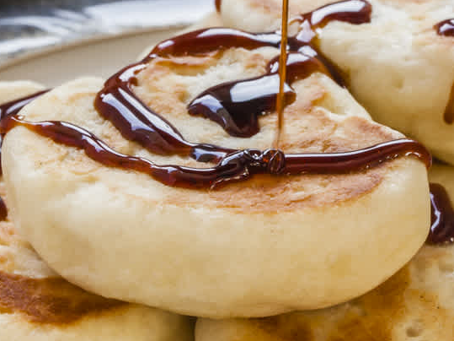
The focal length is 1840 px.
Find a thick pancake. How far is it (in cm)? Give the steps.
Position in the image: (218, 217)
Edges: (6, 175), (427, 217)
Size in pixels = sqrt((427 - 6)^2 + (217 - 175)^2) = 423 px
Real size ≈ 8.0 cm
Distance from the camera = focal length * real size / size in pixels = 1840 * 8.0 / 423 = 34.8 cm
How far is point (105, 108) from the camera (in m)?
0.373
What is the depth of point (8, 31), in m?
0.457
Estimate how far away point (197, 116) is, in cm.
36.9
